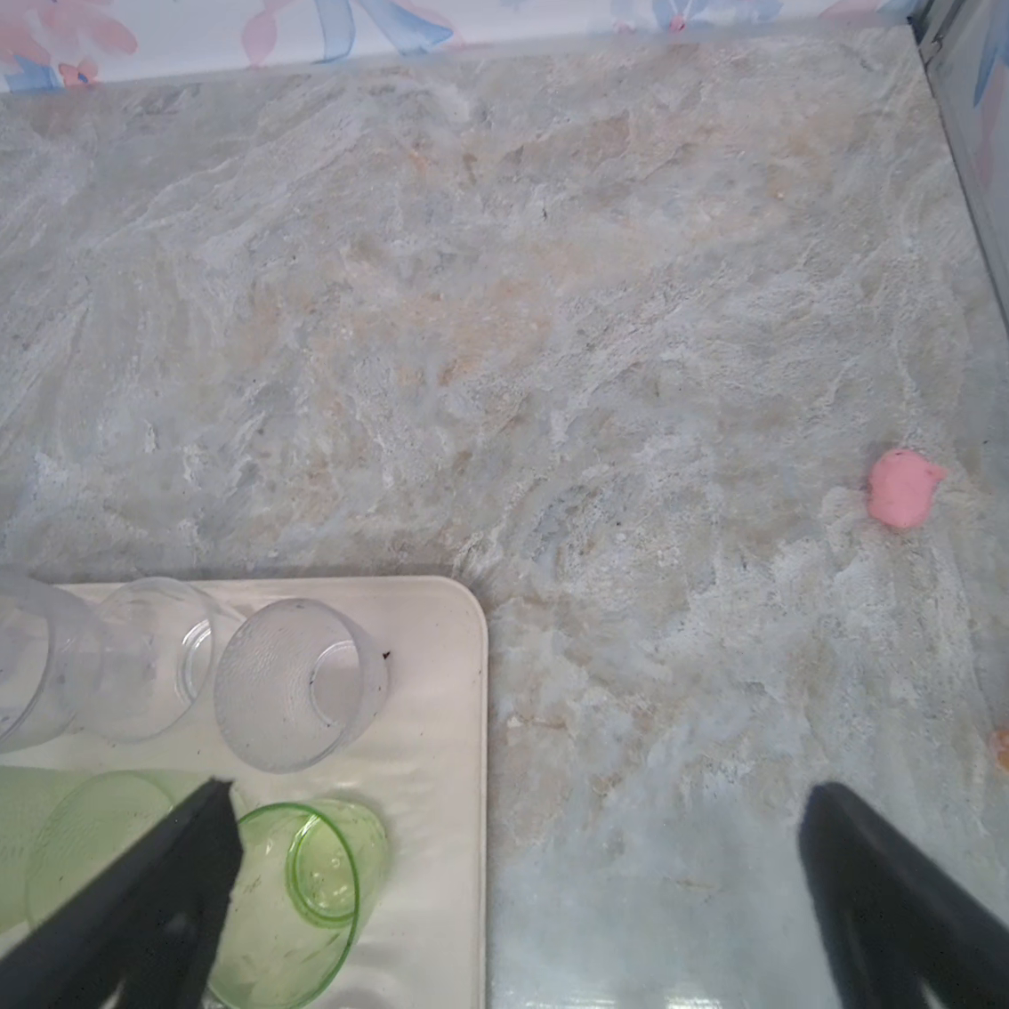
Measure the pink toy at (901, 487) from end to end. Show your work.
Real span ≈ 4.3 cm
Endpoints: (885, 523), (918, 453)
Span in the image = √((918 - 885)² + (523 - 453)²) = 77 px
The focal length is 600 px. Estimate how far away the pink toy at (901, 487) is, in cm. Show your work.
Depth = focal length · real span / span in the image = 600 · 4.3 / 77 = 33.5 cm
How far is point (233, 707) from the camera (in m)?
0.284
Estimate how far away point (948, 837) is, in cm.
31.5
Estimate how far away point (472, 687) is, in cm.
35.3
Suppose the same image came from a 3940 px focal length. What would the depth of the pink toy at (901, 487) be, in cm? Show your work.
Depth = focal length · real span / span in the image = 3940 · 4.3 / 77 = 220.0 cm
